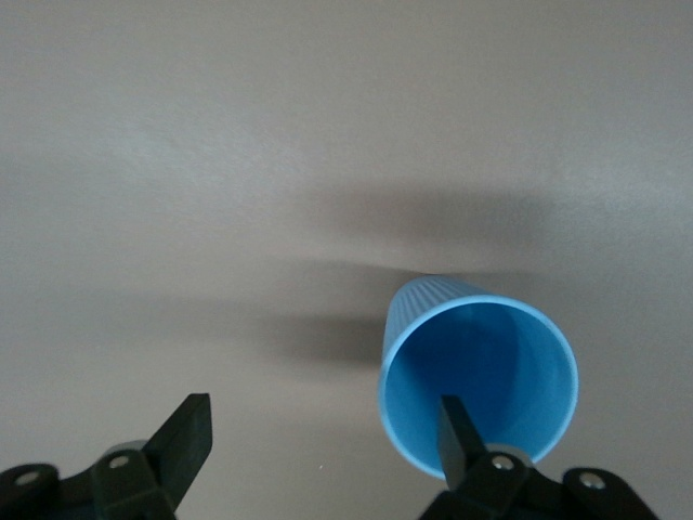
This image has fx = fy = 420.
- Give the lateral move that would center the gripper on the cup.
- Right by 0.085 m
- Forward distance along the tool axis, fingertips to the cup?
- 0.106 m
